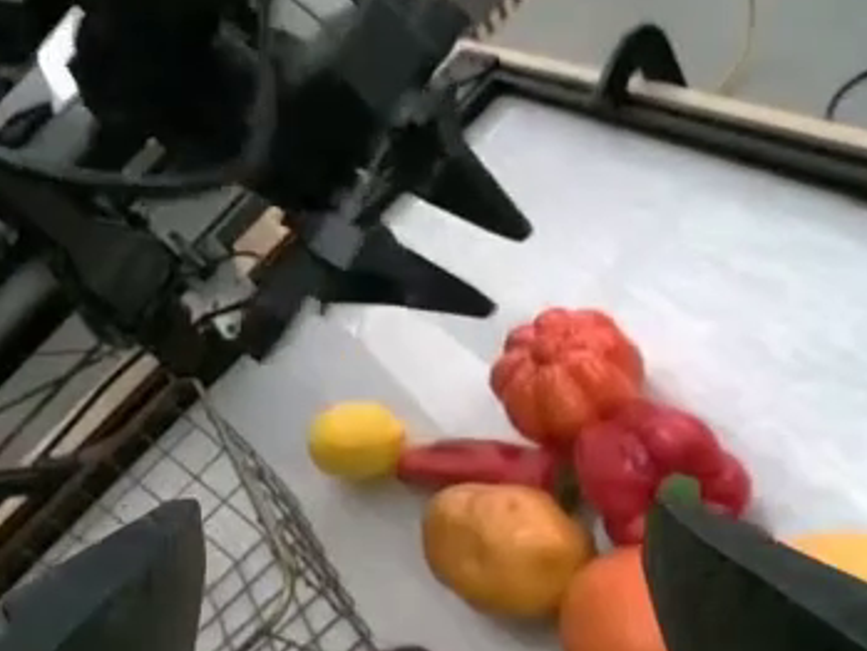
Which way, left or right in the camera's view, would the red bell pepper seen at 652,443 move if kicked on the side turned away from the yellow lemon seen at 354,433? left
Which vertical edge of the frame is not the closest one to the red bell pepper seen at 652,443, left or right? left
